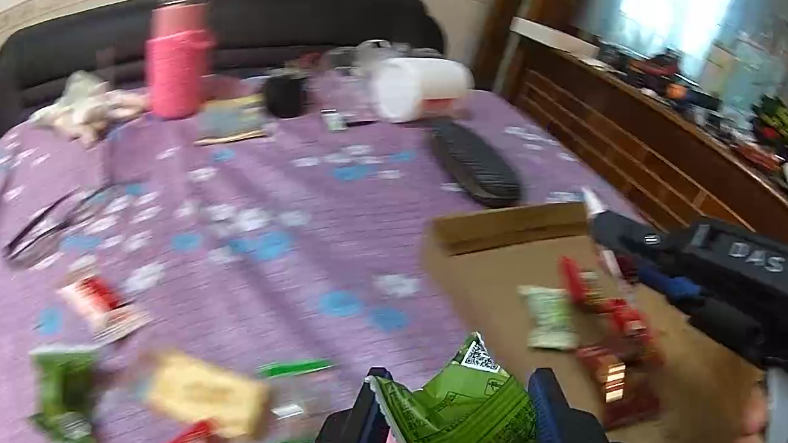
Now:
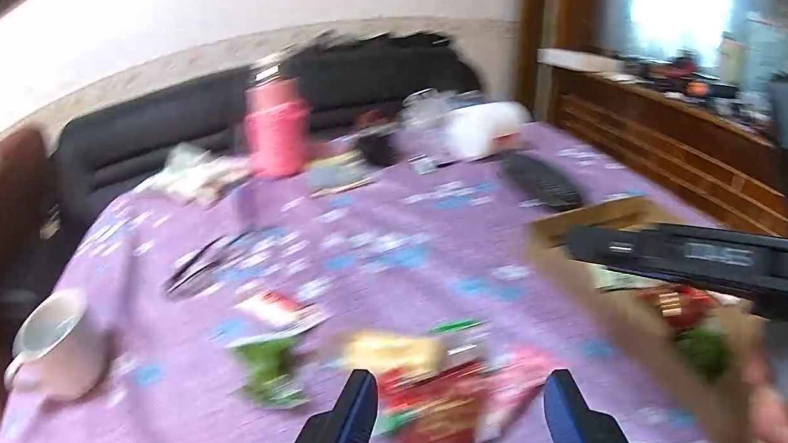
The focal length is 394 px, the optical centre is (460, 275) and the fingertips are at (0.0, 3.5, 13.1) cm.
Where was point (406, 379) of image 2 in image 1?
[211, 442]
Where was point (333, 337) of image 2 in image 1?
[143, 354]
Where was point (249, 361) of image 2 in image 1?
[44, 379]
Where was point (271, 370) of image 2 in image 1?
[57, 401]
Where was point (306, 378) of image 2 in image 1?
[107, 408]
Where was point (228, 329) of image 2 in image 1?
[48, 321]
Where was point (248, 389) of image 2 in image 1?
[38, 419]
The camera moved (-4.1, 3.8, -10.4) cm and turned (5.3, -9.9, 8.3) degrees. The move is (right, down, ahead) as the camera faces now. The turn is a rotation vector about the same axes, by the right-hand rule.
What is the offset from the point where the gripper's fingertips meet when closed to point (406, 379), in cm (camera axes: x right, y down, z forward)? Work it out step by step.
In image 1: (211, 442)
Lens distortion: too large to triangulate
Depth ~ 26.2 cm
Right of the camera ~ -3.8 cm
Down from the camera ~ 7.2 cm
From the fingertips = (right, down, depth) - fingertips = (-3.8, 7.2, 26.2) - (0.0, 3.5, 13.1) = (-3.8, 3.7, 13.1) cm
Between the fingers? no
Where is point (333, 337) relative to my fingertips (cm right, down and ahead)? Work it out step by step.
In image 1: (143, 354)
Lens distortion: too large to triangulate
Depth ~ 29.8 cm
Right of the camera ~ -10.1 cm
Down from the camera ~ 4.9 cm
From the fingertips = (right, down, depth) - fingertips = (-10.1, 4.9, 29.8) - (0.0, 3.5, 13.1) = (-10.1, 1.4, 16.7) cm
Between the fingers? no
